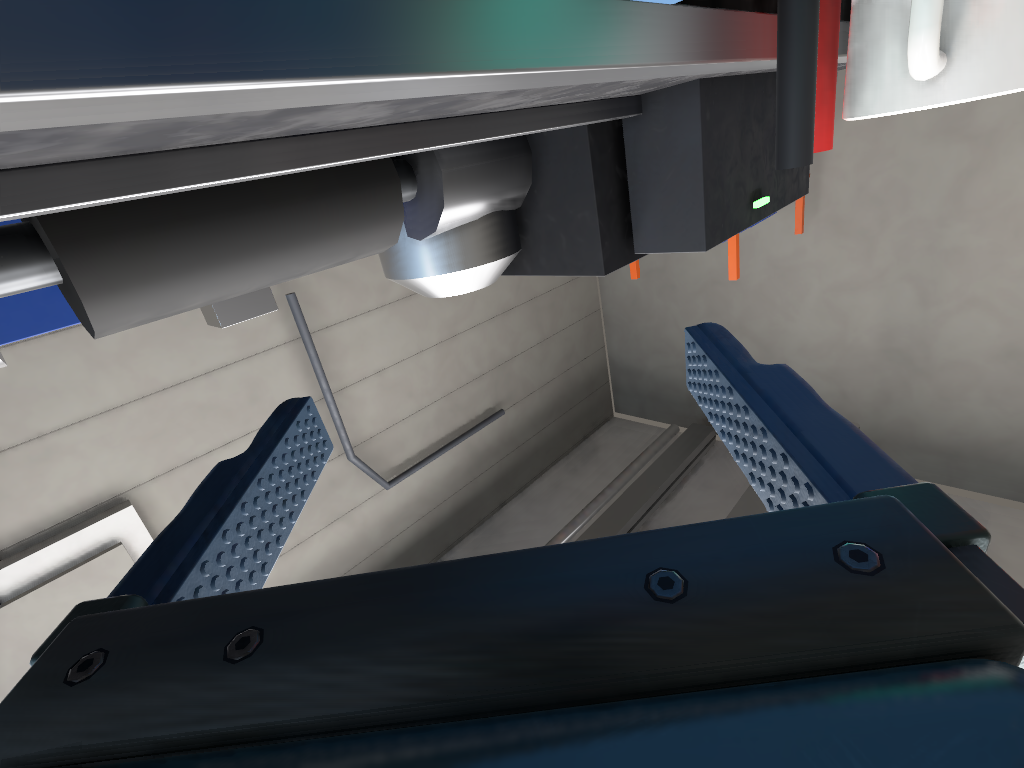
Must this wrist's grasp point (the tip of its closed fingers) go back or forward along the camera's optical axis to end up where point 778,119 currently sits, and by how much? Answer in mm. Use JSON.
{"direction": "forward", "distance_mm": 135}

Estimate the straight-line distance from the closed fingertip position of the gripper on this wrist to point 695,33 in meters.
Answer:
0.216

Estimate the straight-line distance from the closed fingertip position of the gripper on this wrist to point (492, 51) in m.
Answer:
0.108

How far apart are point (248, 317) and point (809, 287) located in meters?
4.234

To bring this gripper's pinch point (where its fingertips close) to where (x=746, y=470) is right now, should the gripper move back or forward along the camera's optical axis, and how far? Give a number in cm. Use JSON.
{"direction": "back", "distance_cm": 3.9}

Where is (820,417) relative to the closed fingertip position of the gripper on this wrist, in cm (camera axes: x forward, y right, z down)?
(-5.7, 6.3, 0.4)

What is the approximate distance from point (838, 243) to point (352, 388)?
12.802ft

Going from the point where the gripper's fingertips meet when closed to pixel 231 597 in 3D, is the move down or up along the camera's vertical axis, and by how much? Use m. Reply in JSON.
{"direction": "down", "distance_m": 0.027}

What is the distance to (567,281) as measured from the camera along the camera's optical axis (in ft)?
17.121

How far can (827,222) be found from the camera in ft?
13.002

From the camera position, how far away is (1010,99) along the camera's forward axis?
10.035ft

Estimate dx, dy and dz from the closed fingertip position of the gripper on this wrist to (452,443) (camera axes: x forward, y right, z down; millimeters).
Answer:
(4141, -501, 503)

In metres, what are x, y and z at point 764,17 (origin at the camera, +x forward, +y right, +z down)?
(0.297, 0.148, -0.215)

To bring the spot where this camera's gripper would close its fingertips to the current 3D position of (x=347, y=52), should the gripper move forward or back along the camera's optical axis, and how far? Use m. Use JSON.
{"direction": "back", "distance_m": 0.025}

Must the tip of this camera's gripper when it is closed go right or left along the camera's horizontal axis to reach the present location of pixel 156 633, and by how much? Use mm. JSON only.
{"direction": "left", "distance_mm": 42}

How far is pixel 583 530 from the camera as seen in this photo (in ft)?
14.778

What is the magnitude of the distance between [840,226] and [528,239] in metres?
4.053

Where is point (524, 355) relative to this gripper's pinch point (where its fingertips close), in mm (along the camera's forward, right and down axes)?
(4768, 126, -279)

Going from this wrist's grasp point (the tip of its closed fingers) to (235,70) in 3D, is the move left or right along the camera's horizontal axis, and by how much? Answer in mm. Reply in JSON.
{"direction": "left", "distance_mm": 57}

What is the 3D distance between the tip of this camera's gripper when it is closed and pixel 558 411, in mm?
5321
